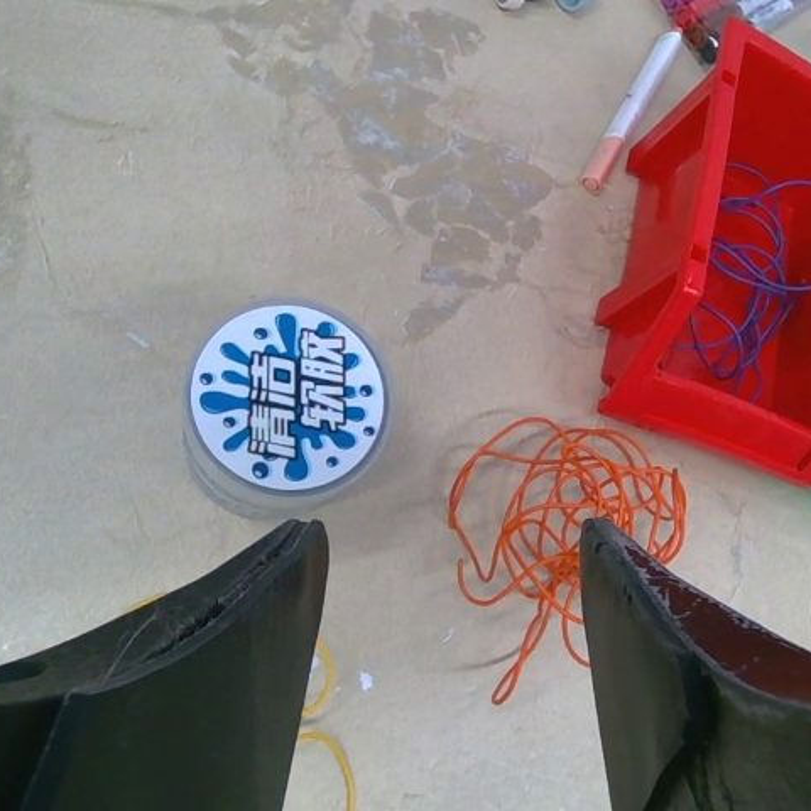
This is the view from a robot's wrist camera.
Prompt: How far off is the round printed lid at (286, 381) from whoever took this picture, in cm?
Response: 22.3

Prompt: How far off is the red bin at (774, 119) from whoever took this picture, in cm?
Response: 35.5

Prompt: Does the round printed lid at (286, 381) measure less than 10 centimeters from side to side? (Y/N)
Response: Y

